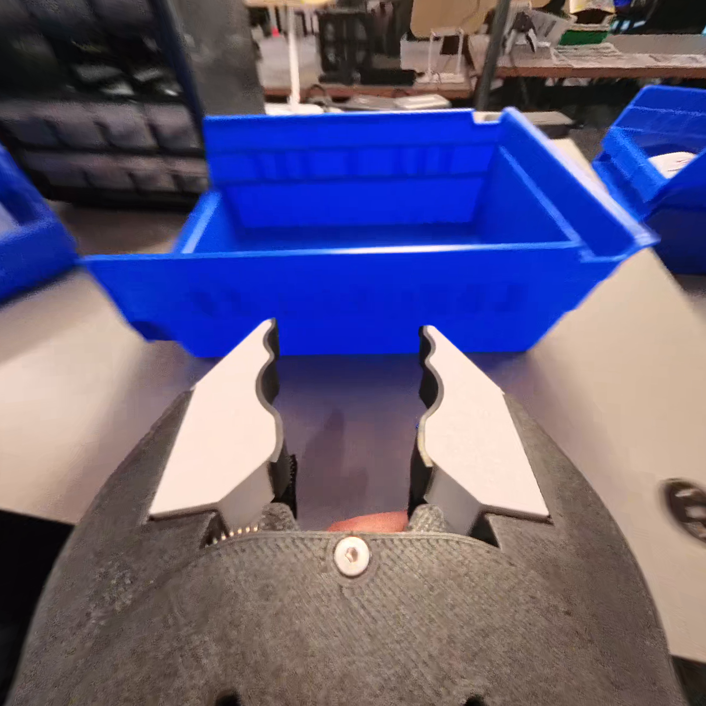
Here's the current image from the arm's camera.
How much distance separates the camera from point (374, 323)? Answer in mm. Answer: Maybe 195 mm.
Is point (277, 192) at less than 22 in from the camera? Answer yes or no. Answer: yes
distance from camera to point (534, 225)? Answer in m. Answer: Around 0.225 m.
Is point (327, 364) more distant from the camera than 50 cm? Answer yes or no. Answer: no
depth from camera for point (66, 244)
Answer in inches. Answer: I'd estimate 11.3 in.
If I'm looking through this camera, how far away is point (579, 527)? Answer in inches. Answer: Approximately 2.3 in.
